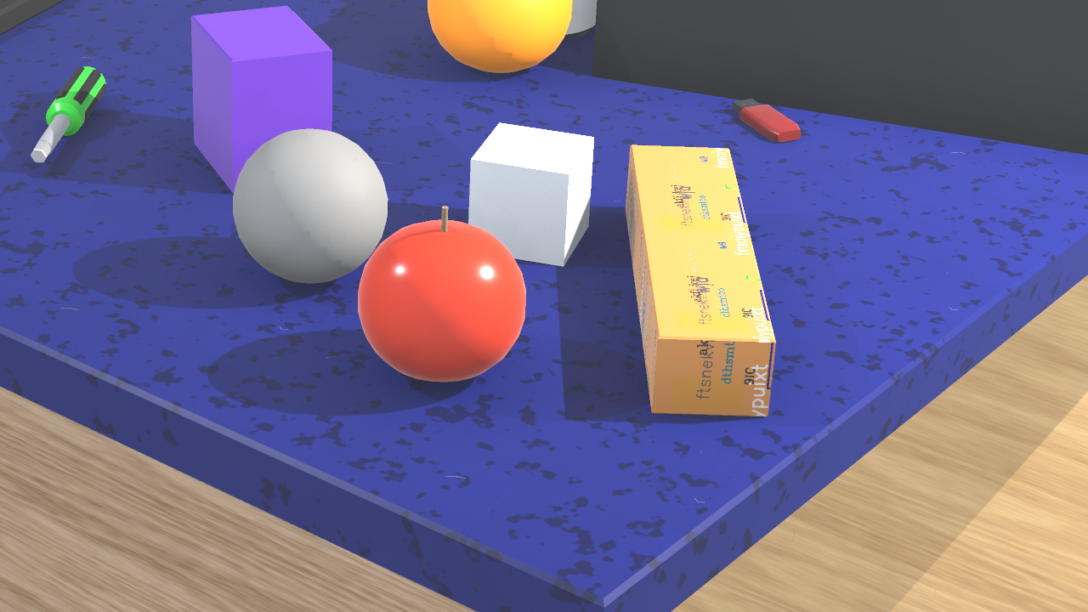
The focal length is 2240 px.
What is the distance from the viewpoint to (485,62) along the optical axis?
1.186m

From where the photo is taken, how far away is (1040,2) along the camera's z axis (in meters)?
1.122

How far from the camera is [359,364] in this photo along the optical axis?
914 millimetres

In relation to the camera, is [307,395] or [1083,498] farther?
[1083,498]

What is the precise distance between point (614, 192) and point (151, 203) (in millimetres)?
219

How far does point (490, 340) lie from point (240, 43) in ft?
0.806

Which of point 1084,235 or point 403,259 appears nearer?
point 403,259

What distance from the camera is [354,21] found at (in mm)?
1271

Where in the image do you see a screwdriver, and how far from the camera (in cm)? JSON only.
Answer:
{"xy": [70, 109], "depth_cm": 109.7}

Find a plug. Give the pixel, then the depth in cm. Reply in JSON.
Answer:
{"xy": [767, 121], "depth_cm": 114.9}

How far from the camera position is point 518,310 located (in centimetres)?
88.6

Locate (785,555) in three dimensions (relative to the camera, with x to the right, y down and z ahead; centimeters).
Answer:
(22.7, 23.4, 210.1)

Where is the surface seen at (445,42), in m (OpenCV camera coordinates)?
(-0.052, -0.140, 1.191)

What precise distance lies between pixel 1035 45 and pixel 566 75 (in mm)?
250

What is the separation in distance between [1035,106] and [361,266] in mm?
375

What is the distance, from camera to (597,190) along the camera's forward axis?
1.079 meters

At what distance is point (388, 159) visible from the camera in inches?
43.32

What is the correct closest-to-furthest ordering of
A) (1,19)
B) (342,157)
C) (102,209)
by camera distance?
(342,157), (102,209), (1,19)

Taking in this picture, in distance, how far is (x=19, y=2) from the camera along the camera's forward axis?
48.62 inches
